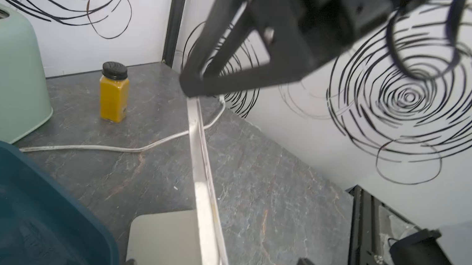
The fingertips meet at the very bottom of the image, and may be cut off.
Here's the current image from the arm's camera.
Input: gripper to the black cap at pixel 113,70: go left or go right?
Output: It's left for the black cap at pixel 113,70.
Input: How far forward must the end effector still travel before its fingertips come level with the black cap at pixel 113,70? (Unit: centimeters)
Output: 33.7 cm more.
